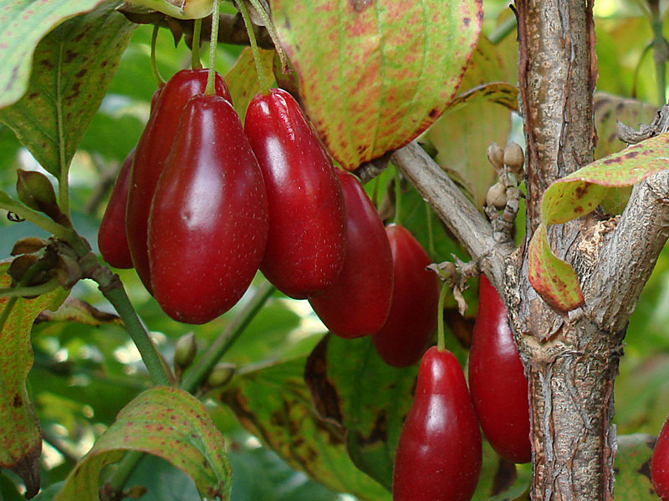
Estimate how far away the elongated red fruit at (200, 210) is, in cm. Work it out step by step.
Edge pixels: (202, 94), (201, 325)
Real span: about 2.7 cm
Apparent span = sqrt((202 - 201)^2 + (325 - 94)^2) = 231 px
Focal length: about 1830 px
Depth = focal length * real span / apparent span = 1830 * 2.7 / 231 = 21.4 cm
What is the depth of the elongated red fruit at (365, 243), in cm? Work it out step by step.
Edge pixels: (359, 180), (329, 331)
Real span: about 2.0 cm
Apparent span = sqrt((359 - 329)^2 + (331 - 180)^2) = 154 px
Depth = focal length * real span / apparent span = 1830 * 2.0 / 154 = 23.8 cm
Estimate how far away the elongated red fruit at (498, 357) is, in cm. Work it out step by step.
Edge pixels: (481, 275), (527, 462)
Real span: about 2.5 cm
Apparent span = sqrt((527 - 481)^2 + (462 - 275)^2) = 193 px
Depth = focal length * real span / apparent span = 1830 * 2.5 / 193 = 23.7 cm
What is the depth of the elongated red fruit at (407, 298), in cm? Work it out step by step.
Edge pixels: (408, 230), (392, 366)
Real span: about 1.9 cm
Apparent span = sqrt((408 - 392)^2 + (366 - 230)^2) = 137 px
Depth = focal length * real span / apparent span = 1830 * 1.9 / 137 = 25.4 cm
